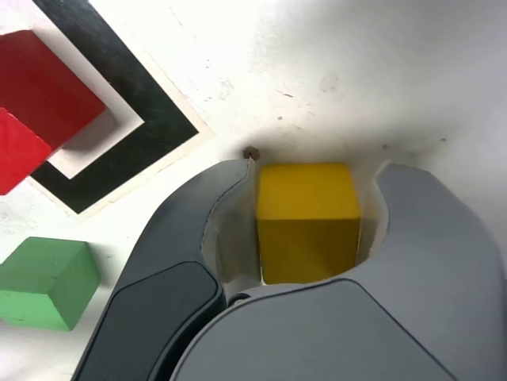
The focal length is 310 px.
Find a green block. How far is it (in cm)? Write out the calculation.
Location: (50, 279)
Edges: (44, 327), (53, 239)
Apparent size = √((53 − 44)² + (327 − 239)²) = 88 px
Physical size ≈ 5.3 cm
Depth = focal length × physical size / apparent size = 310 × 5.3 / 88 = 18.7 cm
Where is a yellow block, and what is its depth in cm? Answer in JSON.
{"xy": [309, 214], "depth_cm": 11.7}
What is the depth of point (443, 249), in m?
0.07
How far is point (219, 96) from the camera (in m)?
0.13
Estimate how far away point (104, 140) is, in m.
0.15
